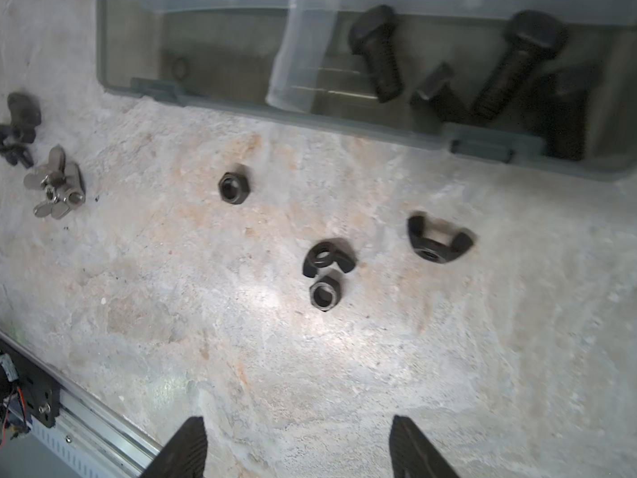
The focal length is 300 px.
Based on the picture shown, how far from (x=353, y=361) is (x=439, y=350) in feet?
0.199

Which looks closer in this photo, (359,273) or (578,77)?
(578,77)

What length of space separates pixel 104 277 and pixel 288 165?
0.238m

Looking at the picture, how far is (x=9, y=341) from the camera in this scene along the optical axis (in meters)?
0.385

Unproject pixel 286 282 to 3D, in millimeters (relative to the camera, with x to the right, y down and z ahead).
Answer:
(-26, 33, 235)

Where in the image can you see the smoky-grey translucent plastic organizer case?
(207, 95)

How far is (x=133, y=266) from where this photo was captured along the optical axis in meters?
0.287

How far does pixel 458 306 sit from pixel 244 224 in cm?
16.3

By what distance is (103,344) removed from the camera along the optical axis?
321 mm

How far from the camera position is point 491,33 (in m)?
0.177

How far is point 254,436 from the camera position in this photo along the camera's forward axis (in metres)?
0.267

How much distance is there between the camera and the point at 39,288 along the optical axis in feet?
1.136

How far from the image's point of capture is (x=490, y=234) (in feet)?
0.613

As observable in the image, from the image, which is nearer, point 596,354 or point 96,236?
point 596,354

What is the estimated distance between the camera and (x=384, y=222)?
0.205 meters

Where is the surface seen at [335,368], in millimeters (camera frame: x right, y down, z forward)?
(13, 96, 231)

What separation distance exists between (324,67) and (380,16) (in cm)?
4.4

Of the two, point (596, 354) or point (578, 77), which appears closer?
point (578, 77)
